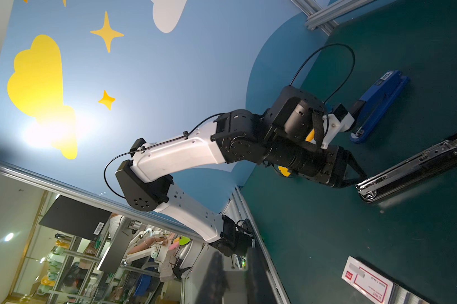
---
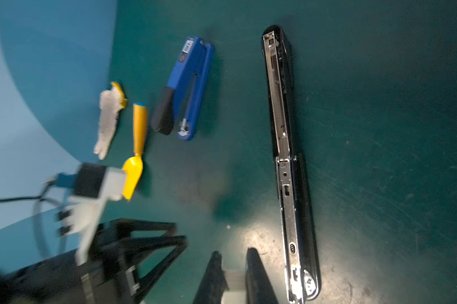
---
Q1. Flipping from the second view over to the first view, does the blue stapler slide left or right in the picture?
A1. right

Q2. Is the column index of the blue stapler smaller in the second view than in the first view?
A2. yes

